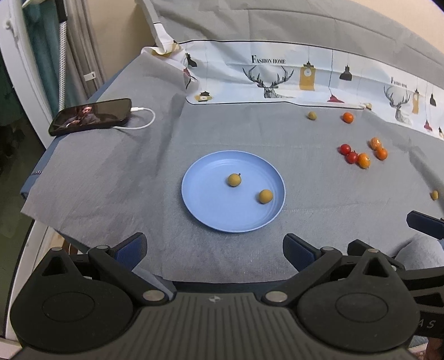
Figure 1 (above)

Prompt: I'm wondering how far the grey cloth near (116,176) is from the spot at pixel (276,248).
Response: 29.0 centimeters

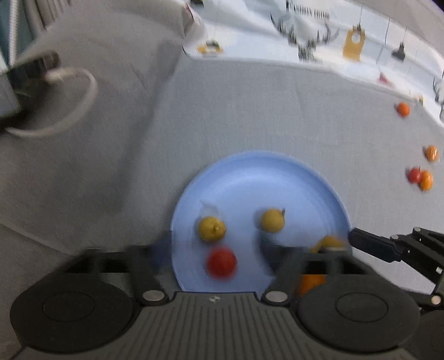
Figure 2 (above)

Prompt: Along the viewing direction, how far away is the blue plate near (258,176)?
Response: 24.4 centimeters

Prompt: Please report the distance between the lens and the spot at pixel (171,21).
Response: 24.6 centimeters

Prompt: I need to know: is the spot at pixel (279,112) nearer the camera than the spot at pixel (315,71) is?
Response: yes

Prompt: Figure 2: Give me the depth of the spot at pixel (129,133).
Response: 20.0 centimeters

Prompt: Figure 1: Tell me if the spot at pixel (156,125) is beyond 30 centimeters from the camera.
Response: yes

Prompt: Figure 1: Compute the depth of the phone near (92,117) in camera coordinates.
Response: 30.6 centimeters

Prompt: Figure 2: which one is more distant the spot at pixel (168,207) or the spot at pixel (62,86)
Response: the spot at pixel (168,207)

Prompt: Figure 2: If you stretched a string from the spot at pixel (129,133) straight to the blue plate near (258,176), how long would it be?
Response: 15.4 centimeters

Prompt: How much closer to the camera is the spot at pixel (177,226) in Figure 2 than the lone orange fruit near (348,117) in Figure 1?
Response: 38.7 centimeters

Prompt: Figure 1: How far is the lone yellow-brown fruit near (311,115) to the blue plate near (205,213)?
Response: 46.0 centimeters

